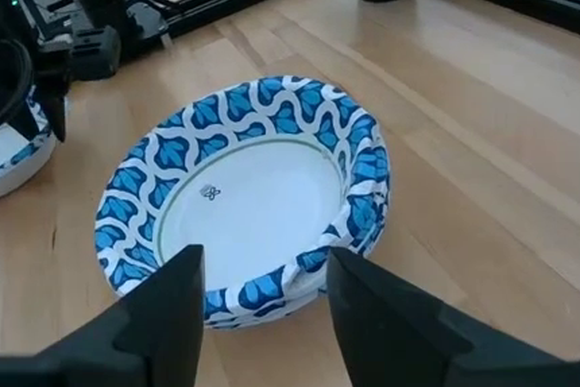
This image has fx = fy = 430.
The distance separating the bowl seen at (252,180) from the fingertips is twenty-two centimetres.
